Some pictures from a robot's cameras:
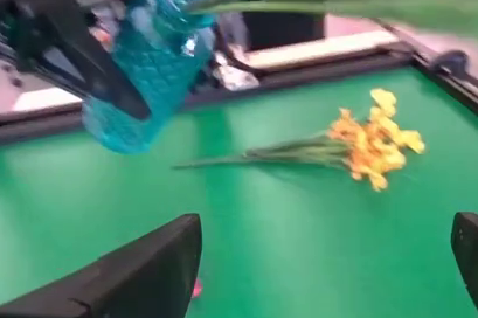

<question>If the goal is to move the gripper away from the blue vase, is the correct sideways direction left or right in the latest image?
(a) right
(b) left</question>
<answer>a</answer>
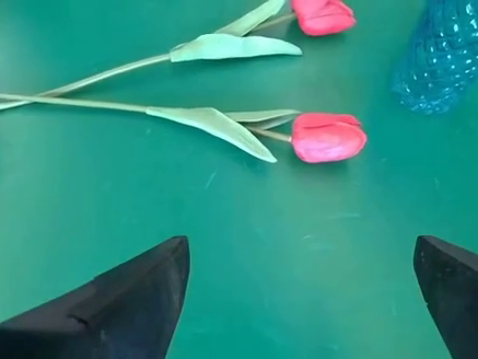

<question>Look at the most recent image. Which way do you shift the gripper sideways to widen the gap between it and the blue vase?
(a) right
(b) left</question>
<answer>b</answer>
